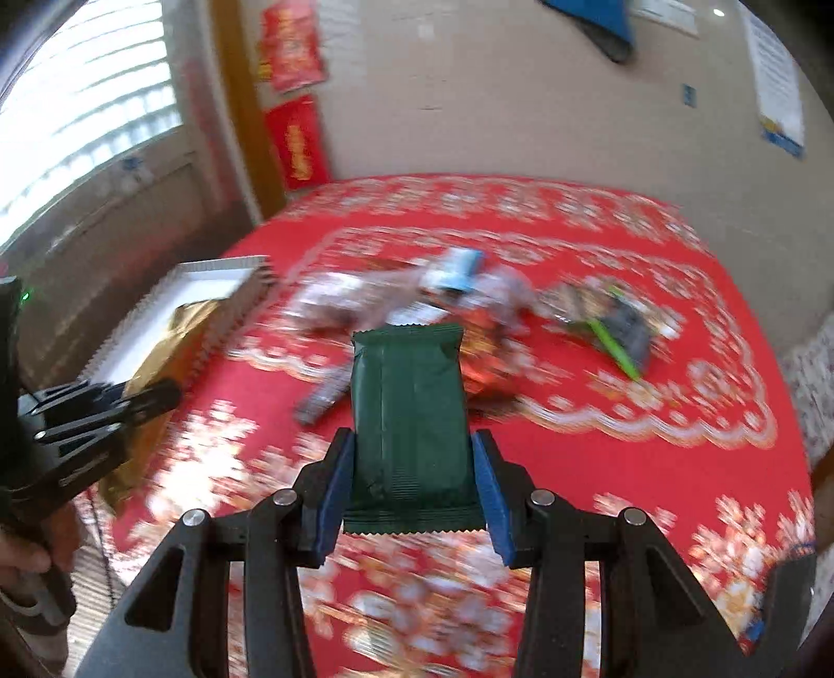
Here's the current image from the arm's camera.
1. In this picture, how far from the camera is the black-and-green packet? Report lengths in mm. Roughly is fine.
about 210 mm
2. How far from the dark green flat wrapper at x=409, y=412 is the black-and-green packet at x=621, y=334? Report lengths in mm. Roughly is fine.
about 188 mm
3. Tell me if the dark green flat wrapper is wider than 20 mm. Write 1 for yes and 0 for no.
1
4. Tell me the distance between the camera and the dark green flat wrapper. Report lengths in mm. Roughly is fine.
about 120 mm
